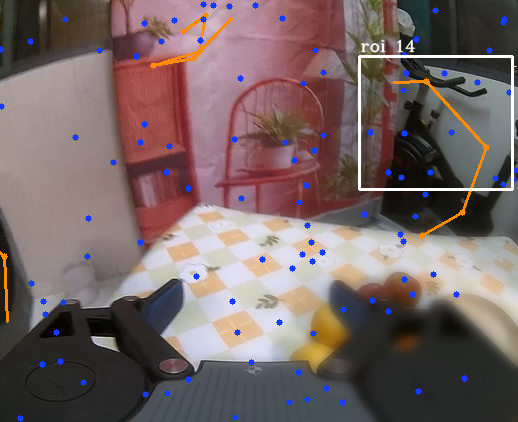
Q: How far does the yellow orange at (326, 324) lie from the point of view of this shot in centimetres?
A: 32.2 cm
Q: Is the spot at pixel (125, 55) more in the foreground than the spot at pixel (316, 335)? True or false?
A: false
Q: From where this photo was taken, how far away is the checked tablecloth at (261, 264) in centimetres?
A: 50.5 cm
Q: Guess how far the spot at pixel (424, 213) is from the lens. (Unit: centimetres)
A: 141.0 cm
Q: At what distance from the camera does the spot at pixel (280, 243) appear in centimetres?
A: 56.7 cm
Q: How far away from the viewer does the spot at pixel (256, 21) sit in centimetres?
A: 75.9 cm
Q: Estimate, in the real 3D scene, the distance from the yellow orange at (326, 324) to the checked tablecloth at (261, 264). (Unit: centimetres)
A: 20.5 cm
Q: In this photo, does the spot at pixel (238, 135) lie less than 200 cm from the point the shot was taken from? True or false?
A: true
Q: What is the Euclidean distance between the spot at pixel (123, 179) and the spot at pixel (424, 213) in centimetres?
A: 155.4 cm
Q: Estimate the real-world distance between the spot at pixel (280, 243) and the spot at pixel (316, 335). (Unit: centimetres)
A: 25.7 cm
